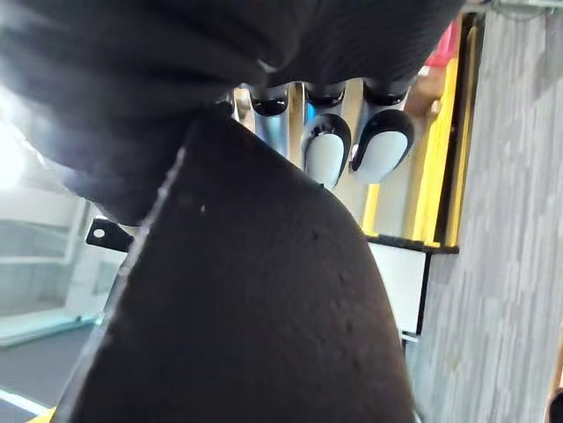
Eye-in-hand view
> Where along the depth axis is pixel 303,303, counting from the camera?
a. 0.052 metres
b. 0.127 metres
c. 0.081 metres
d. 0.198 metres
a
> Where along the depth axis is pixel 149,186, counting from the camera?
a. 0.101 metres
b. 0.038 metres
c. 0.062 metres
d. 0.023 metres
c
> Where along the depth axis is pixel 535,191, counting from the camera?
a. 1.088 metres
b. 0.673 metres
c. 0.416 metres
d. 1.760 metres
a
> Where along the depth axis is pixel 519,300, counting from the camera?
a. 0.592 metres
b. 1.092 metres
b
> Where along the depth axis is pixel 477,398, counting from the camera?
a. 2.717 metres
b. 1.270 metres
b
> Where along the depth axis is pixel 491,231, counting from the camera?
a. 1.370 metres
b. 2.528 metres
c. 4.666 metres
a
